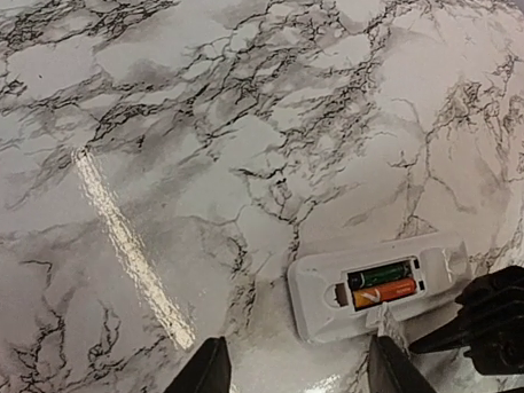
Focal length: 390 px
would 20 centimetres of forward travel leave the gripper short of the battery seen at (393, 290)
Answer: no
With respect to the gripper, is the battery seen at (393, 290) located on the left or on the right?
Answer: Looks like right.
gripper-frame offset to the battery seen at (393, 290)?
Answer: It's 5.5 centimetres right, 6.8 centimetres down and 9.4 centimetres forward in the gripper's frame.
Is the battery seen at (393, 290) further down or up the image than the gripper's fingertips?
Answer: In the image, the battery seen at (393, 290) appears further up.
